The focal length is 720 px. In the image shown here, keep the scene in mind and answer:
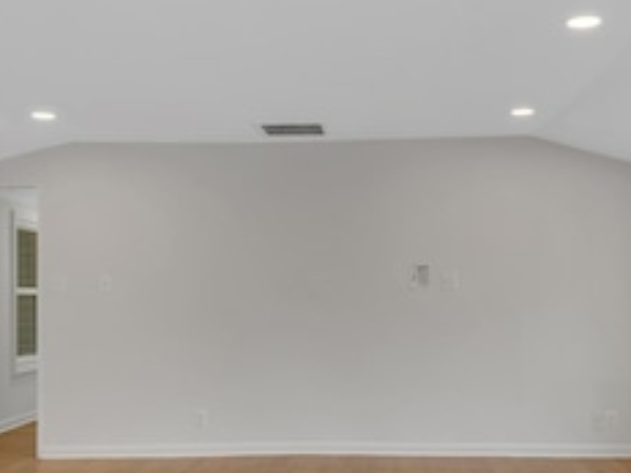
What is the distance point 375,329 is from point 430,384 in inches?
23.6

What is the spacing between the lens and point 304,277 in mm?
5623

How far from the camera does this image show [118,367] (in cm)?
563

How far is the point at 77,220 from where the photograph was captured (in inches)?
227

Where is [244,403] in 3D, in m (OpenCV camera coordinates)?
(-0.53, 1.31, 5.57)

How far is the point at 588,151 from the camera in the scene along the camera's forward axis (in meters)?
5.43

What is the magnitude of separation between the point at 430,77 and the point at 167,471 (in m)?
3.26

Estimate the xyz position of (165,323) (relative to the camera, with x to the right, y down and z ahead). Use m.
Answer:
(-1.14, 0.70, 5.64)

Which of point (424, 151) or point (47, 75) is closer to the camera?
point (47, 75)

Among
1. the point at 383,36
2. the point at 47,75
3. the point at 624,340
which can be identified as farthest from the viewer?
the point at 624,340

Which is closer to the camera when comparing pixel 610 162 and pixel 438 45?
pixel 438 45

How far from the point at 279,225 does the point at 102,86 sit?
1.90 m

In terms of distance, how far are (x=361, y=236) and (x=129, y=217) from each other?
1810mm

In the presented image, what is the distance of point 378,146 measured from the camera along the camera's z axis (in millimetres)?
5666

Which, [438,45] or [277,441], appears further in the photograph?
[277,441]

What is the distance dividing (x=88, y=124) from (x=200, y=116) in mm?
806

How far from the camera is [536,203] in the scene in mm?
5450

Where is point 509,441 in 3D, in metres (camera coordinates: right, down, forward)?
(1.50, 1.58, 5.30)

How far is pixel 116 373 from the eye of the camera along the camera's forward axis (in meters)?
5.63

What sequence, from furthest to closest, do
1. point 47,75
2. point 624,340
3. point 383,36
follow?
point 624,340, point 47,75, point 383,36

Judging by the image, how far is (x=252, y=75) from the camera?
13.1ft

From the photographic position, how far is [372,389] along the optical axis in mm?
5490

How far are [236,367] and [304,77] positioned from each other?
2512 millimetres
